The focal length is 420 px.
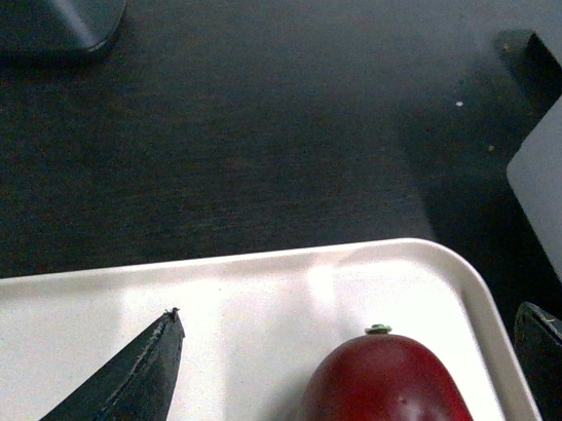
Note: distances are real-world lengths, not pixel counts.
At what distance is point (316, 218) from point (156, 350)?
13.0cm

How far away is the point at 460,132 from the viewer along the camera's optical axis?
0.243 m

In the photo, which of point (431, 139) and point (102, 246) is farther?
point (431, 139)

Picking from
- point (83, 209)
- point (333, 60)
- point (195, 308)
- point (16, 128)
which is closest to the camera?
point (195, 308)

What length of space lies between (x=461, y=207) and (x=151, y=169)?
165 millimetres

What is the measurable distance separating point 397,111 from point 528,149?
0.088 m

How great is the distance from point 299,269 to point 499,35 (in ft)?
0.829

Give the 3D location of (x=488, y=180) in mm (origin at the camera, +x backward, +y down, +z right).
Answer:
(-219, -17, 114)

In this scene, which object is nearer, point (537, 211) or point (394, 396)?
point (394, 396)

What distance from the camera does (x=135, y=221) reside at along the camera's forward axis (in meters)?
0.206

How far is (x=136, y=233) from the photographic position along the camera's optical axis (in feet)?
0.662

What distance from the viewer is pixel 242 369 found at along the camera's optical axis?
0.164m

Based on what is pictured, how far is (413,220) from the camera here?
20.4 centimetres

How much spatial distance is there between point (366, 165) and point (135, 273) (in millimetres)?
131

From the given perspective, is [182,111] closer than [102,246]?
No

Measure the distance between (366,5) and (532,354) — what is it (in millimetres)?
306

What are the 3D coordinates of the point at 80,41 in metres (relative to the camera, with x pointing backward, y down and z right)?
(-0.271, -0.106, -0.126)

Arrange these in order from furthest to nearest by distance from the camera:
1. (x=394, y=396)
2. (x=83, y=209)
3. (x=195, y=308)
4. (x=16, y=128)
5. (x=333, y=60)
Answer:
(x=333, y=60) > (x=16, y=128) > (x=83, y=209) > (x=195, y=308) > (x=394, y=396)

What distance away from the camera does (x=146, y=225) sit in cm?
20.5

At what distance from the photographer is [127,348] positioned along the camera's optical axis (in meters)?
0.084

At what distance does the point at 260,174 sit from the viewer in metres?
0.224

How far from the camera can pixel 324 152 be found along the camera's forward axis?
9.19 inches

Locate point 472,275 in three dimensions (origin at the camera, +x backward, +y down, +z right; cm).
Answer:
(-17.4, 2.9, 8.4)
